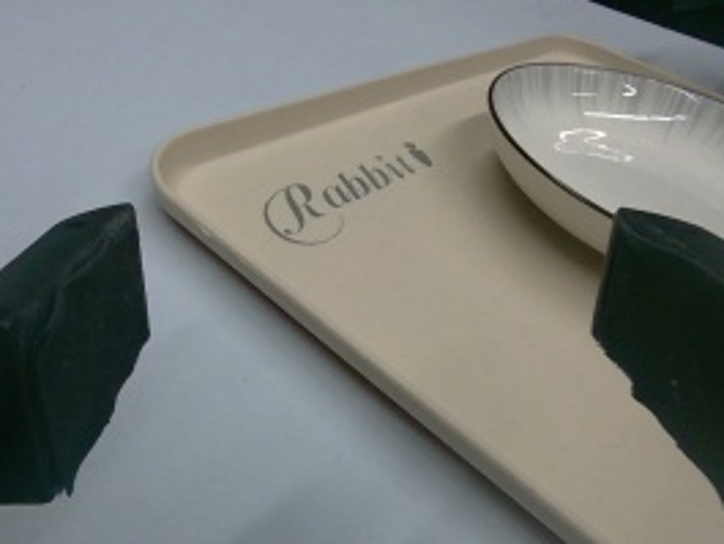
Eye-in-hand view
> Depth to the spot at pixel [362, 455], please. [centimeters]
The spot at pixel [362, 455] sits about 14.4 cm away.
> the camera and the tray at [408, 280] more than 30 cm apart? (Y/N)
N
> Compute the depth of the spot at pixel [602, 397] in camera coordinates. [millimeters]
The spot at pixel [602, 397] sits about 179 mm away.
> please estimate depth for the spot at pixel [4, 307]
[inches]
Maybe 2.7 in.
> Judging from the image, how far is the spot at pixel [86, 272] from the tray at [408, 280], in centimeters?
13.3 cm
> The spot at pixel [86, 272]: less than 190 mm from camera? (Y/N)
Y
